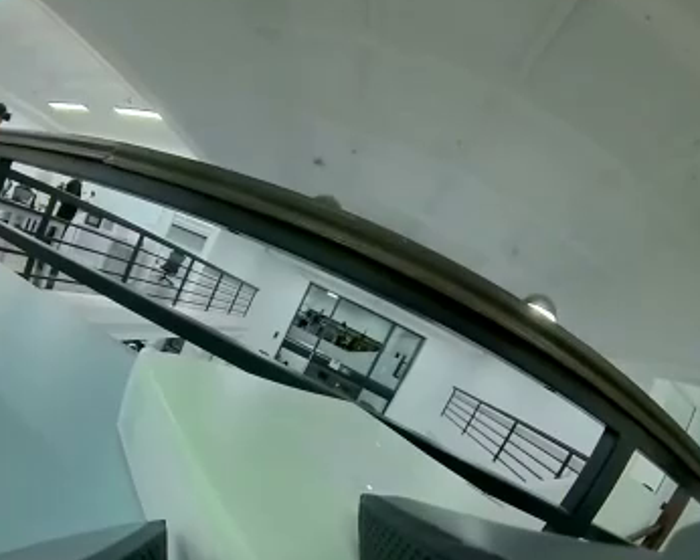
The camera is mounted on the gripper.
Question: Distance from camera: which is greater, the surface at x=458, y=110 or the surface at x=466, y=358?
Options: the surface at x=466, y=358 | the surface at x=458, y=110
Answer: the surface at x=466, y=358

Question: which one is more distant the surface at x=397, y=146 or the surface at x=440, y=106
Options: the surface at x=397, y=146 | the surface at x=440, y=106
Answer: the surface at x=397, y=146

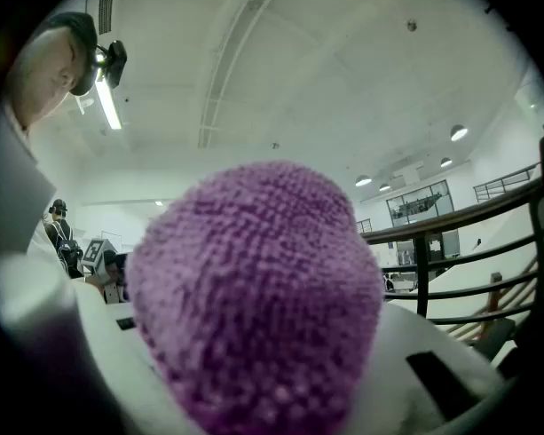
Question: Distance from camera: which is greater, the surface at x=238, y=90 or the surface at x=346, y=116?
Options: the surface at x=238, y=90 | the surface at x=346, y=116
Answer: the surface at x=346, y=116

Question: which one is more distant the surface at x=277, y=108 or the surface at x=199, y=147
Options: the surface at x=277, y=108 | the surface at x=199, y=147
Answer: the surface at x=199, y=147

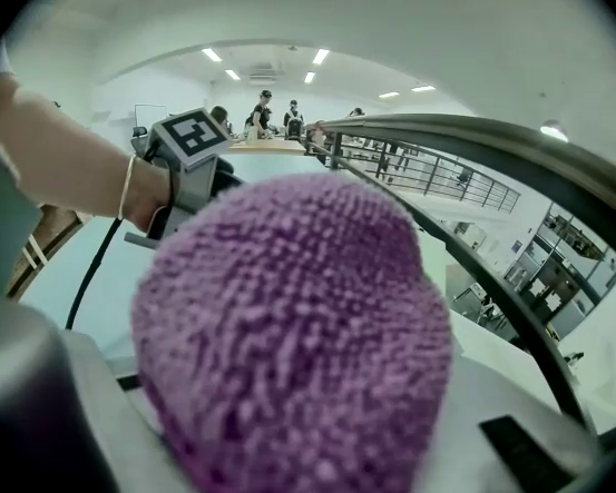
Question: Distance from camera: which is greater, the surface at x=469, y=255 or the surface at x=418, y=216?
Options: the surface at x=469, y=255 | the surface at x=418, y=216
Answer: the surface at x=418, y=216

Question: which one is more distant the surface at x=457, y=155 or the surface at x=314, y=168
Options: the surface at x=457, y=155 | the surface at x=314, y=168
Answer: the surface at x=314, y=168

